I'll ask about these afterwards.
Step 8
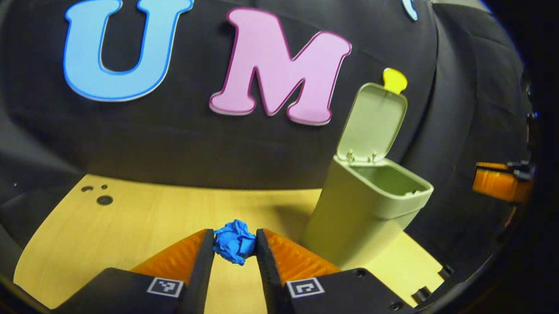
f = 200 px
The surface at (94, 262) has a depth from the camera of 21.5 centimeters.
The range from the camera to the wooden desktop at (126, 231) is 34.2 centimeters.
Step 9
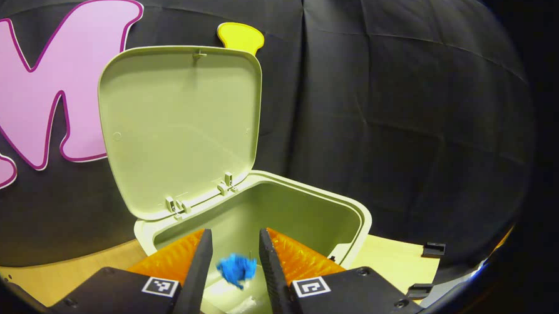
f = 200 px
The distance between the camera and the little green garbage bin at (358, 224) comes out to 20.6 centimeters.
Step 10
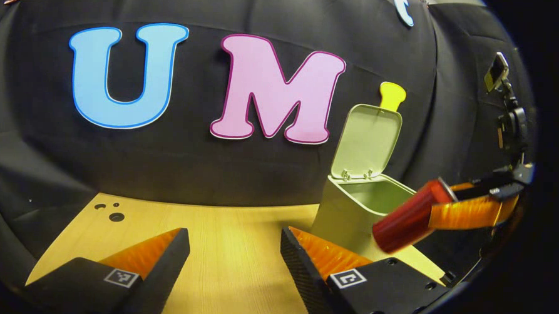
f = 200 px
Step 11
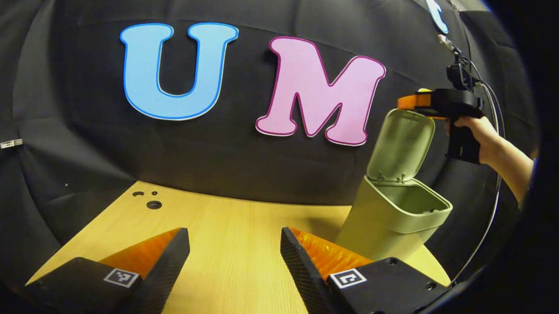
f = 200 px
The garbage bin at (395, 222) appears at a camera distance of 30.0 centimeters.
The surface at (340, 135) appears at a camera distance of 59.1 centimeters.
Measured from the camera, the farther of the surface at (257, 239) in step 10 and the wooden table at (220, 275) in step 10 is the surface at (257, 239) in step 10.
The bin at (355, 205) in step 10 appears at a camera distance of 33.6 centimeters.
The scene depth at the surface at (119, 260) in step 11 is 7.3 centimeters.
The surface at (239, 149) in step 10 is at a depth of 54.4 centimeters.
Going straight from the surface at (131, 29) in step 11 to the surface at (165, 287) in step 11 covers 61.9 centimeters.
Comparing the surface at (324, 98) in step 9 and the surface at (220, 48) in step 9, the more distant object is the surface at (324, 98) in step 9.
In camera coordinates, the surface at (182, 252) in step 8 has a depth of 9.5 centimeters.
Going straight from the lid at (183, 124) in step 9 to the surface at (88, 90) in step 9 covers 20.0 centimeters.
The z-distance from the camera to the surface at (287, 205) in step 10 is 73.3 centimeters.
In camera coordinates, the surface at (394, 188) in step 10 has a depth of 46.4 centimeters.
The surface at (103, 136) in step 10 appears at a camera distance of 37.8 centimeters.
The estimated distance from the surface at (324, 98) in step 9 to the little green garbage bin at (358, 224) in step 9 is 65.0 centimeters.
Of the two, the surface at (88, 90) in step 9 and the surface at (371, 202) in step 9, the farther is the surface at (371, 202) in step 9.
